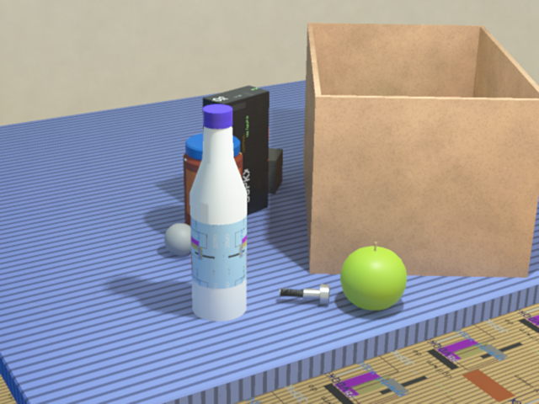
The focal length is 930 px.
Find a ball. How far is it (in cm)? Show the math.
Position in the image: (178, 239)
Endpoints: (177, 224), (177, 254)
Size in pixels = 254 − 224 = 30 px
Real size ≈ 3.7 cm
Distance = focal length × real size / size in pixels = 930 × 3.7 / 30 = 114.7 cm
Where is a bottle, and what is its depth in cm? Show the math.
Position in the image: (218, 224)
Endpoints: (218, 104), (218, 321)
Size in pixels = 321 − 104 = 217 px
Real size ≈ 23.6 cm
Distance = focal length × real size / size in pixels = 930 × 23.6 / 217 = 101.1 cm
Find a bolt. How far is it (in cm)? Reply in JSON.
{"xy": [309, 294], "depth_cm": 103.8}
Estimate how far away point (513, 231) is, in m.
1.087
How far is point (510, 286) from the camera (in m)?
1.090
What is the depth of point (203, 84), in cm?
350.3
